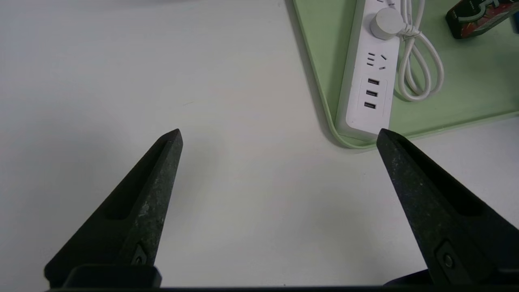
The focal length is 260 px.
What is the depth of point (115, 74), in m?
0.293
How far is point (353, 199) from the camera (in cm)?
29.1
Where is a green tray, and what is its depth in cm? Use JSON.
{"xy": [478, 95], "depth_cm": 32.8}
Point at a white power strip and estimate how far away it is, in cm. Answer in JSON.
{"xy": [372, 58], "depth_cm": 29.0}
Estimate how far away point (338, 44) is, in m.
0.324
